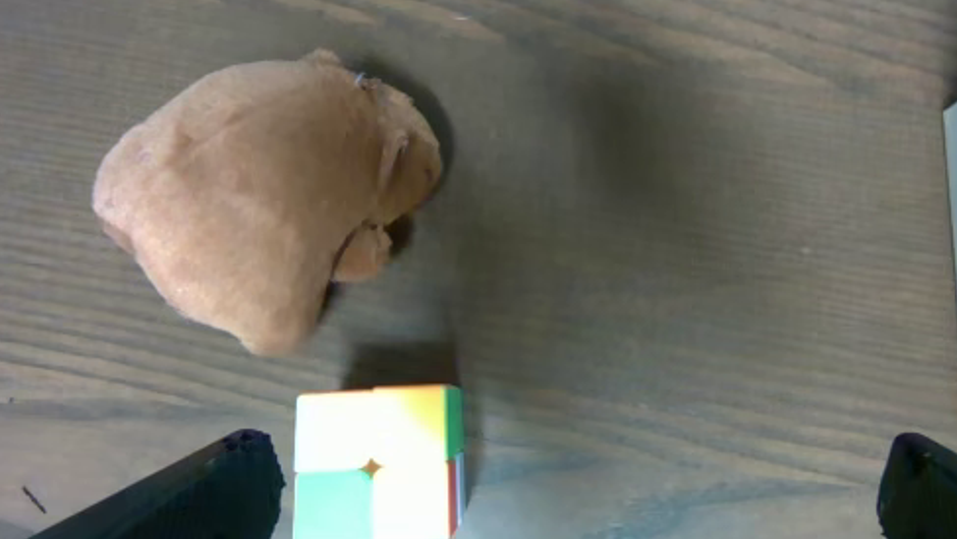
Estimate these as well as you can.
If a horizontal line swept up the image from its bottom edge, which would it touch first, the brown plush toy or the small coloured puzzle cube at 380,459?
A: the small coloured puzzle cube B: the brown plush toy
A
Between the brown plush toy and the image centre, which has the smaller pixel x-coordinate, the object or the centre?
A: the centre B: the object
B
